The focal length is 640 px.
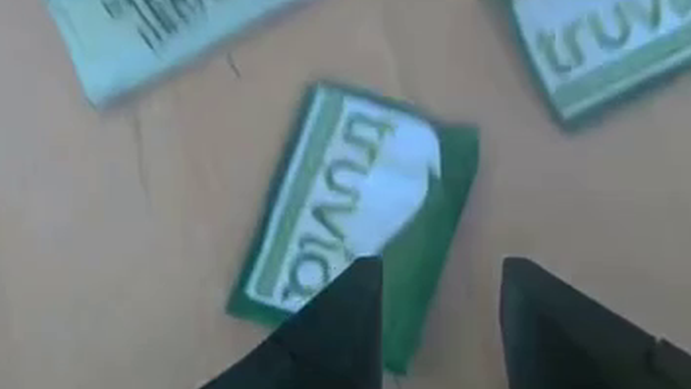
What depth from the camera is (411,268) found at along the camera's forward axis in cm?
12.8

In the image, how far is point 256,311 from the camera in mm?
131

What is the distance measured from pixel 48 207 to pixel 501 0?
0.354 feet

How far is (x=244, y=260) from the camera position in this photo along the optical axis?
0.13m

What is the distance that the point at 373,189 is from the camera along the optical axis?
0.433 feet

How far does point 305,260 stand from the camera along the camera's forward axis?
0.430 ft

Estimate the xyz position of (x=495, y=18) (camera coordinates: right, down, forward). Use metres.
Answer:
(0.032, -0.038, 0.136)

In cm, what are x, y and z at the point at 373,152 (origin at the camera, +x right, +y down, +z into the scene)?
(0.6, -0.9, 13.4)

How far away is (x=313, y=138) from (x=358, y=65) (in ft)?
0.06

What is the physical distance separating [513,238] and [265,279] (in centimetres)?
5.1

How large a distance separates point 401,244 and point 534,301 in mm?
43

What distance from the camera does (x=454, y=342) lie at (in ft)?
0.41

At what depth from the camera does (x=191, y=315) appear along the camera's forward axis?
13.4cm

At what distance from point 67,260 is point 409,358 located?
7.6 cm

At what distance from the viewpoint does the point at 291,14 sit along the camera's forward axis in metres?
0.14

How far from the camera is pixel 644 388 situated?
0.06 m

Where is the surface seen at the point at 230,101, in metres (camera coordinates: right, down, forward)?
(-0.025, -0.020, 0.141)

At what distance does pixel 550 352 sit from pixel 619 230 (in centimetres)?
5.0
